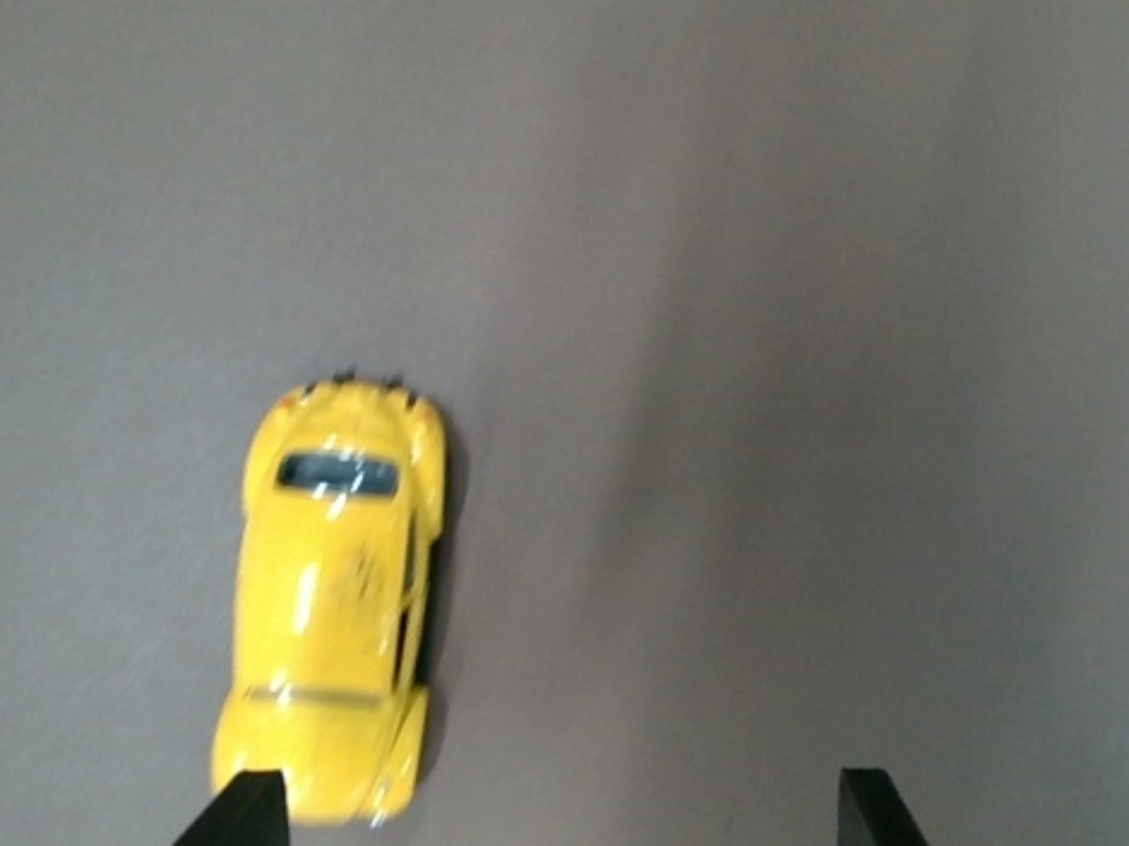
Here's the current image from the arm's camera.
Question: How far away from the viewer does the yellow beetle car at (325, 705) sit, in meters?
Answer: Roughly 0.21 m.

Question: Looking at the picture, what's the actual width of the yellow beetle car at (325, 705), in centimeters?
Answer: It's about 4 cm across.

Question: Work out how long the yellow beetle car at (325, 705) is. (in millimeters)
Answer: Somewhere around 102 mm.

